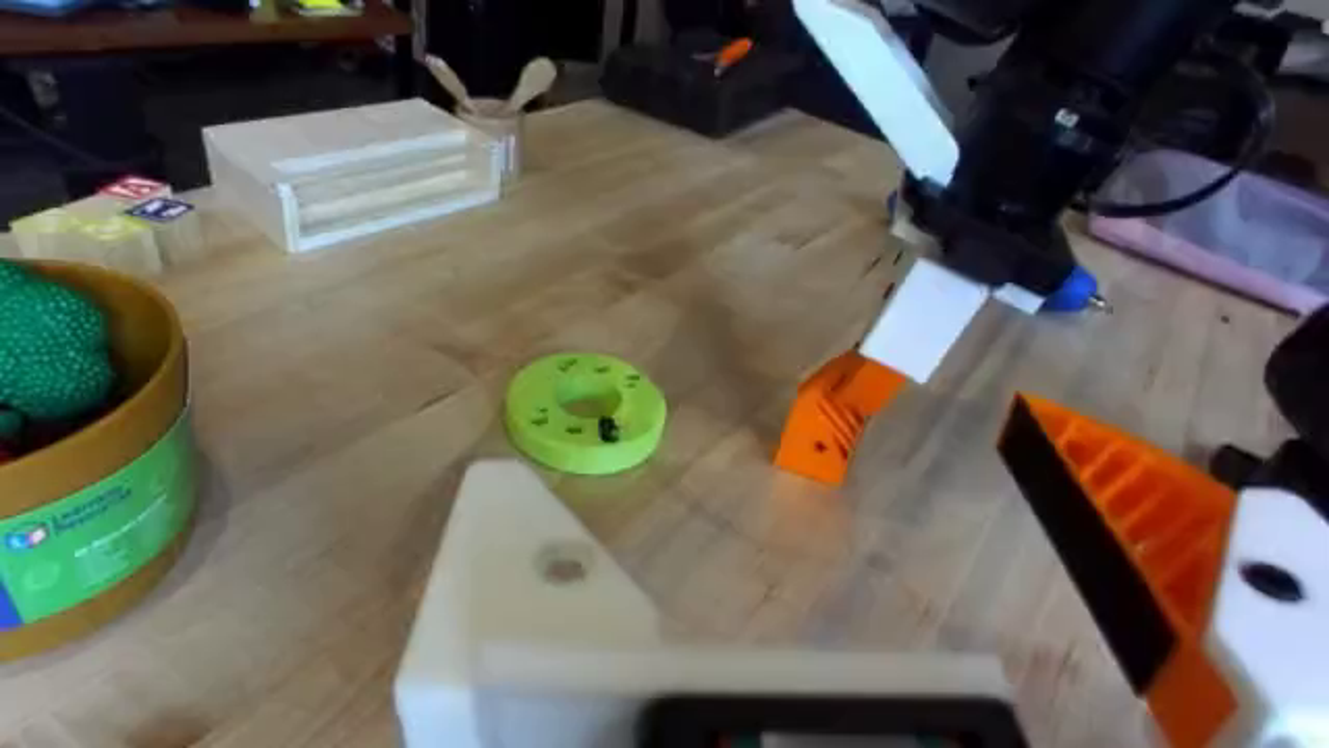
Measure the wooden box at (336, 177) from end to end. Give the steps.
Physical size ≈ 20.9 cm
Edge pixels: (220, 194), (502, 155)
Size in pixels = √((502 − 220)² + (194 − 155)²) = 285 px
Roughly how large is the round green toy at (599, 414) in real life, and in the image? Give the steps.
Physical size ≈ 8.5 cm
Edge pixels: (508, 406), (665, 421)
Size in pixels = √((665 − 508)² + (421 − 406)²) = 158 px
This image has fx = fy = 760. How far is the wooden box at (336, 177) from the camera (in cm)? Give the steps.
Depth = focal length × physical size / size in pixels = 760 × 20.9 / 285 = 55.7 cm
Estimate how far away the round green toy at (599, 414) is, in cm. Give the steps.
Depth = focal length × physical size / size in pixels = 760 × 8.5 / 158 = 40.9 cm
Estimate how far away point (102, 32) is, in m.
1.12
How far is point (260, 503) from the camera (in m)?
0.35
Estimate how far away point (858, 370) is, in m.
0.38
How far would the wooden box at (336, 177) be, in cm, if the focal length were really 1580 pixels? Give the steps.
Depth = focal length × physical size / size in pixels = 1580 × 20.9 / 285 = 115.9 cm
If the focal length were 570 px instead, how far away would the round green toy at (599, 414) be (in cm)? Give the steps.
Depth = focal length × physical size / size in pixels = 570 × 8.5 / 158 = 30.7 cm
